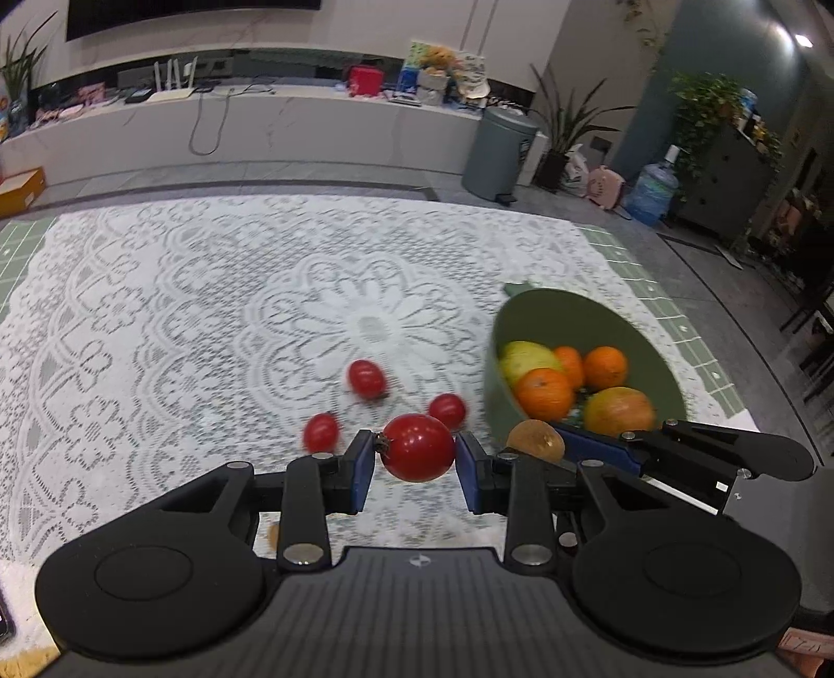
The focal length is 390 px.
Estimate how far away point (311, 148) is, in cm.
147.7
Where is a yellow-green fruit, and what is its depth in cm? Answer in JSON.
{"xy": [519, 356], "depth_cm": 31.2}
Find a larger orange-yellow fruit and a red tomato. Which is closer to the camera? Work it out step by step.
Larger orange-yellow fruit: at (615, 410), depth ≈ 30.3 cm
Red tomato: at (421, 446), depth ≈ 14.2 cm
Comparison: 14.2 < 30.3
Closer to the camera: red tomato
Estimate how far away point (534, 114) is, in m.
1.807
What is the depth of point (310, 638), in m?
0.041
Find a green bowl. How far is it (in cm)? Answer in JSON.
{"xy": [546, 316], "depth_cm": 35.4}
